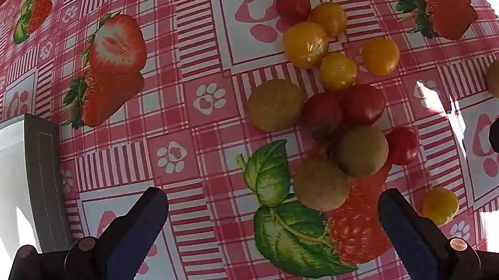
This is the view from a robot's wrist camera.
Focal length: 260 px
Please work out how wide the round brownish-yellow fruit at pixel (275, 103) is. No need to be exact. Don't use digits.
one inch
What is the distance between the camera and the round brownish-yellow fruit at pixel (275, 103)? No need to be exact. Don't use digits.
five inches
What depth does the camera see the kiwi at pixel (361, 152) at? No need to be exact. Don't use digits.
four inches
